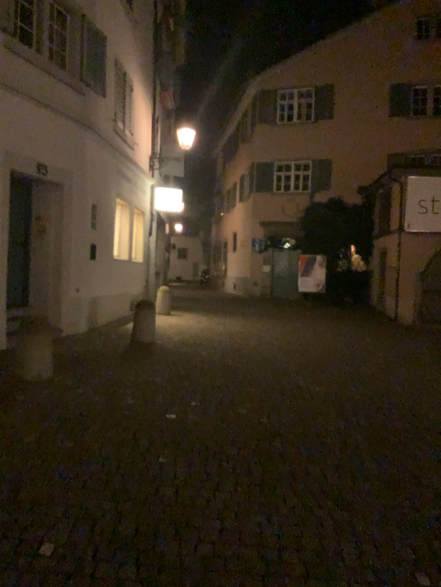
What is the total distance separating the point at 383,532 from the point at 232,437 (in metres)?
1.49

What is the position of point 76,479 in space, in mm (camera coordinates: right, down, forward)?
(-901, 1206, 3098)

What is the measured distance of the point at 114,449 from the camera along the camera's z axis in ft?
11.8

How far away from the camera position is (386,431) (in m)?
4.43

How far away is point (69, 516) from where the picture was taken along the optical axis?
8.81 feet

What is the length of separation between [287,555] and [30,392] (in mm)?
3076

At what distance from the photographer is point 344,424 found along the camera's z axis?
4.55 m

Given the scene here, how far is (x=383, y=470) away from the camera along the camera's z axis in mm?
3615

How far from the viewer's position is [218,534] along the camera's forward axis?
8.64ft

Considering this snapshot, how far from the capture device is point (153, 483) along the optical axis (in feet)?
10.3

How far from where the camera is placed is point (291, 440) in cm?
408

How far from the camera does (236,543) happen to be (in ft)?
8.41

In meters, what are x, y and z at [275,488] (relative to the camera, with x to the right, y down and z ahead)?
(0.36, 1.31, 3.20)

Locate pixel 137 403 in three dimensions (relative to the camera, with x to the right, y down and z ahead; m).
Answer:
(-0.77, 1.09, 4.63)
